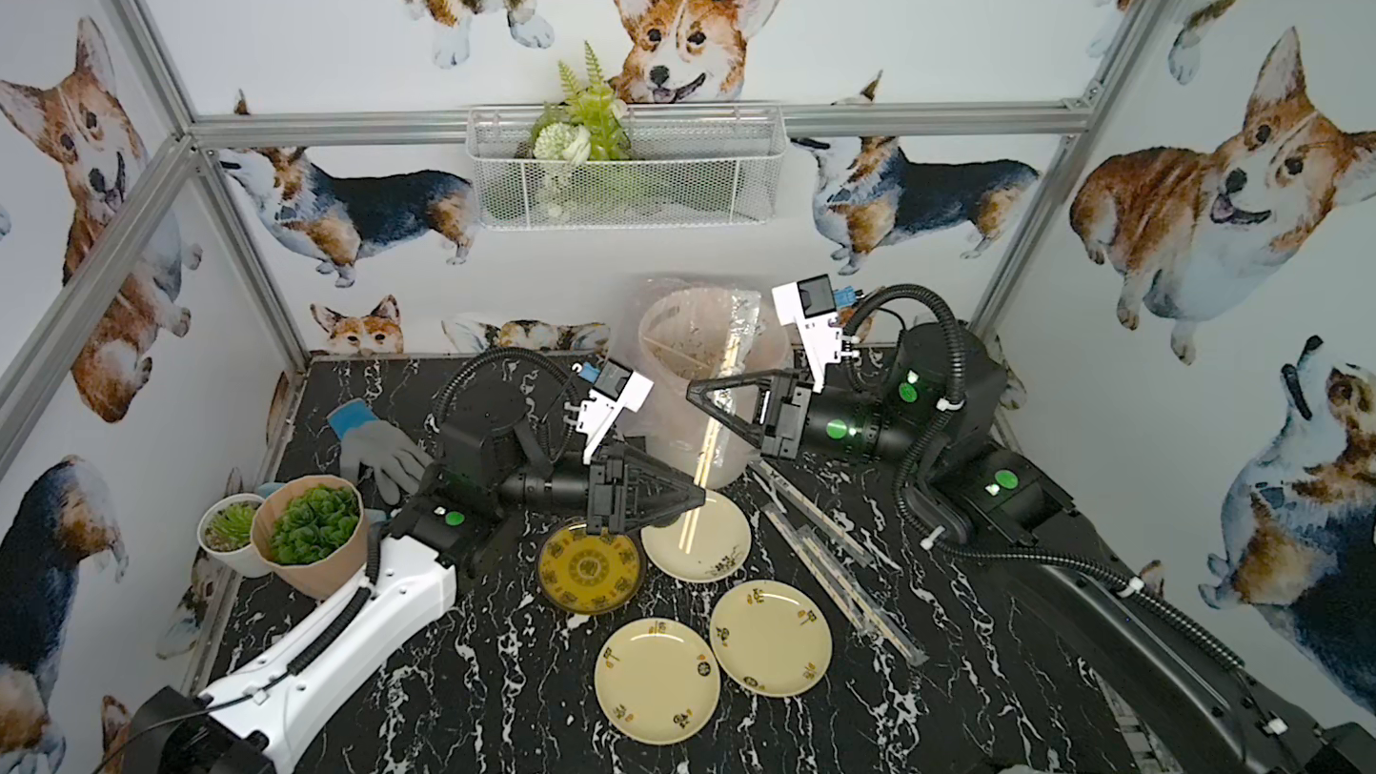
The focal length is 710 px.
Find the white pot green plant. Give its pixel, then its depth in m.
(225, 522), 0.901 m
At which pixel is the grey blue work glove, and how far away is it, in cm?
(395, 463), 106.4 cm
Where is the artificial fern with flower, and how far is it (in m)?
(583, 152), 0.831 m
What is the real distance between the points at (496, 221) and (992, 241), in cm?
78.1
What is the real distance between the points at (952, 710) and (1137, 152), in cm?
73.7
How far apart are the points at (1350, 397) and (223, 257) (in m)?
1.341
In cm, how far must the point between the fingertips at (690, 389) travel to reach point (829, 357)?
11.8
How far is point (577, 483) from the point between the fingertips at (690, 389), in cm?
12.7
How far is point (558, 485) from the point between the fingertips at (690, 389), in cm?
14.1
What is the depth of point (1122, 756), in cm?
82.0
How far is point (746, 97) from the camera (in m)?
0.955
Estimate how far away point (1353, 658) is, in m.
0.650
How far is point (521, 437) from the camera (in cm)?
55.8
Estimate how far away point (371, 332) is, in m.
1.257
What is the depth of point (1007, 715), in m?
0.854
